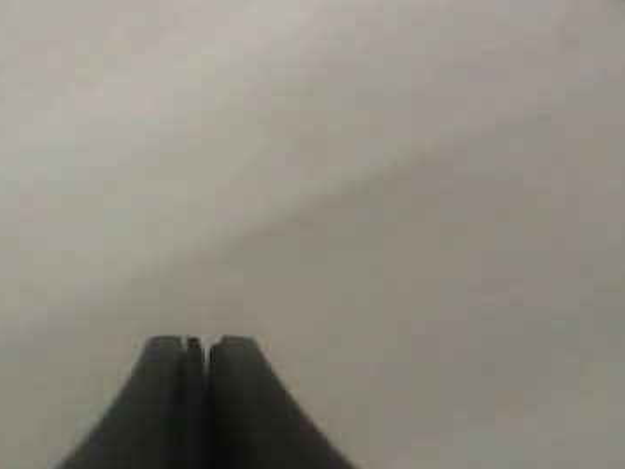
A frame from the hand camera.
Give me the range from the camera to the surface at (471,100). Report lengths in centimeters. 26.3
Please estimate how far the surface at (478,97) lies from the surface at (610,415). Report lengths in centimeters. 10.7
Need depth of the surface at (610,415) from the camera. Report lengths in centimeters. 28.2
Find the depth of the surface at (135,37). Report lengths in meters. 0.263
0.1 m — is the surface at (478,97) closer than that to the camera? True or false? false
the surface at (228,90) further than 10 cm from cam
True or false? true
